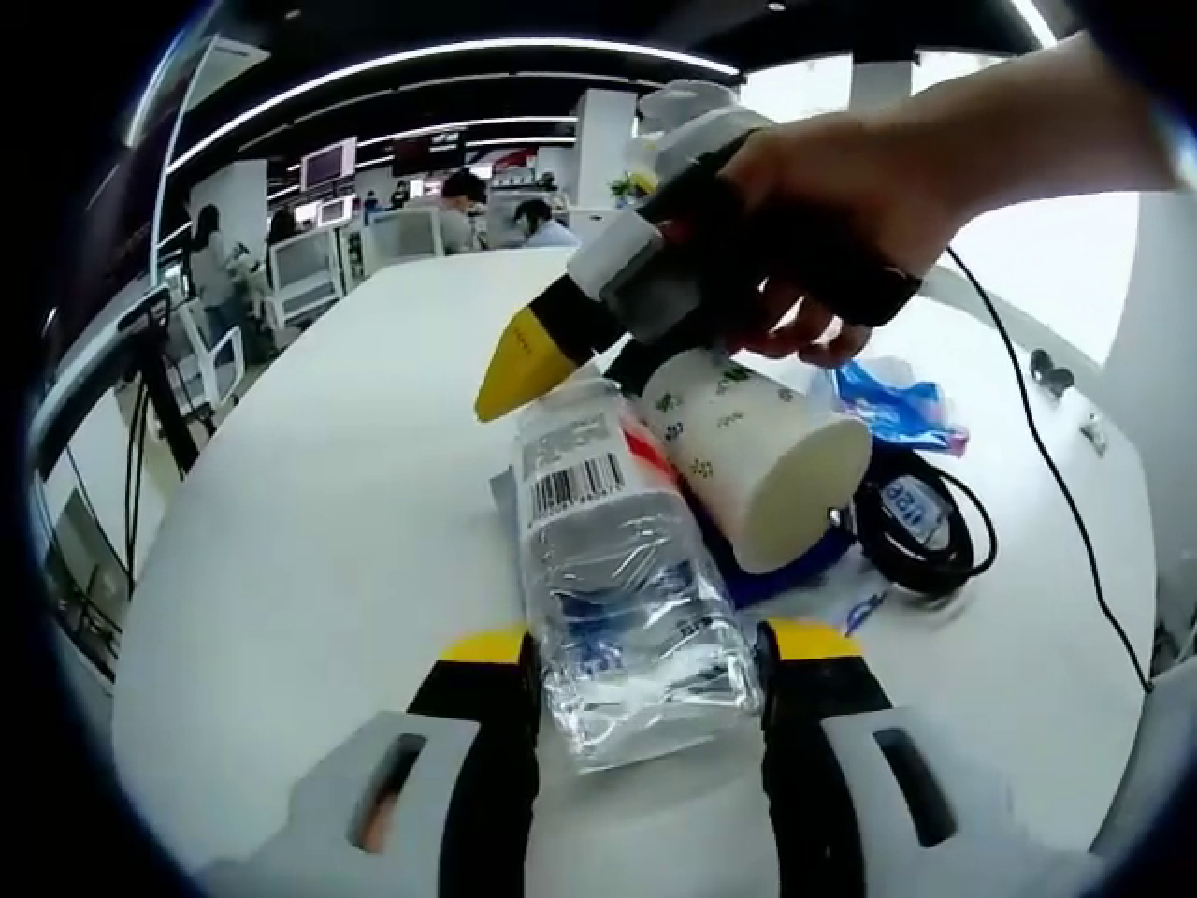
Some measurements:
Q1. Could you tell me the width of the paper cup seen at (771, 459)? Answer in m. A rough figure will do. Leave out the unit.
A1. 0.05

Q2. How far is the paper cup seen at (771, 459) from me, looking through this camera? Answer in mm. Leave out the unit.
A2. 108

